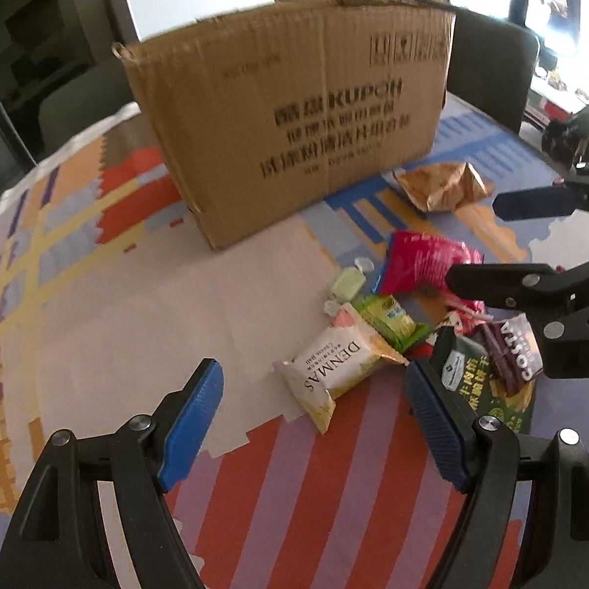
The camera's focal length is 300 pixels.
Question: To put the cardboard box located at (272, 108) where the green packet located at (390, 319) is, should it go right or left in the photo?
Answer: right

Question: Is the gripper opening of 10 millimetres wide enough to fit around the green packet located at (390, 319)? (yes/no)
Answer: No

